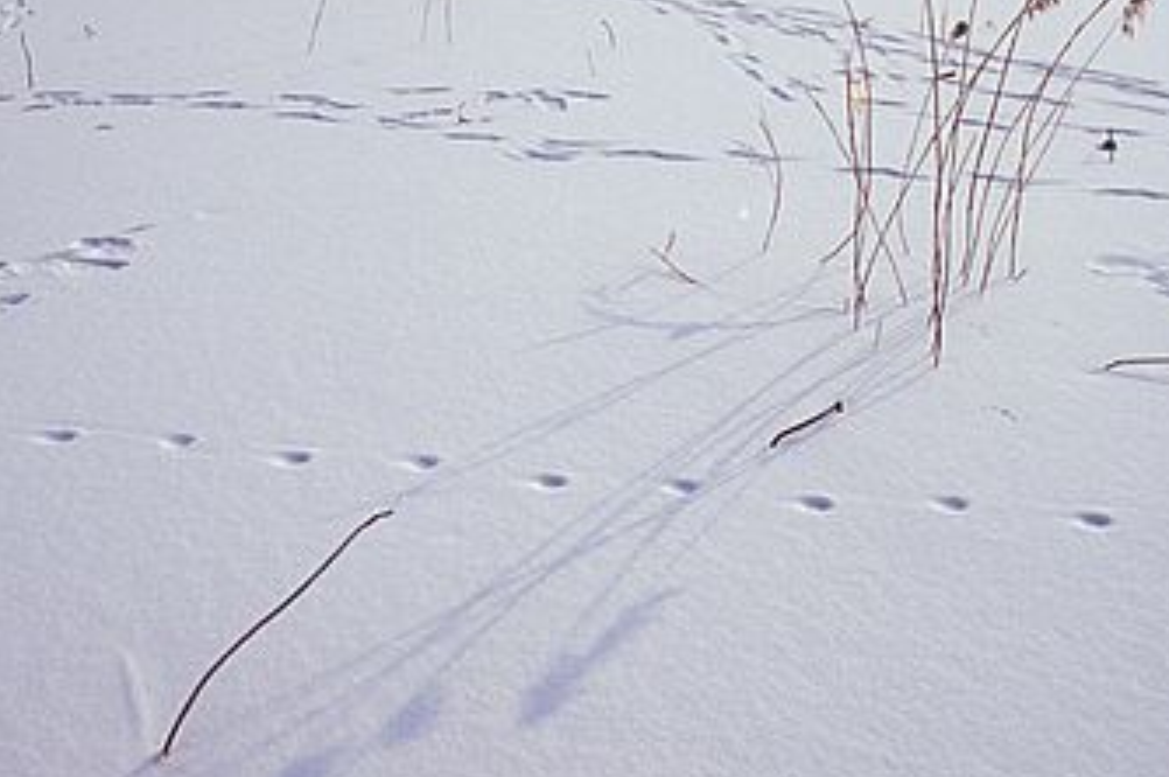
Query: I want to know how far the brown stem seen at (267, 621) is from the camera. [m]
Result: around 1.80 meters
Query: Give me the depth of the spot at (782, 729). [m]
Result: around 1.66 meters
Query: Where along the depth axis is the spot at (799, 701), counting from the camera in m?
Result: around 1.70 meters
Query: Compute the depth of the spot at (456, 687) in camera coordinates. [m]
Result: around 1.72 meters
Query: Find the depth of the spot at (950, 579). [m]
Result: around 1.89 meters
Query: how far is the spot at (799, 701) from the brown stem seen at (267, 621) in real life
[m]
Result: around 0.76 meters
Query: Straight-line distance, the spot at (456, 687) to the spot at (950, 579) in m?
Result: around 0.75 meters
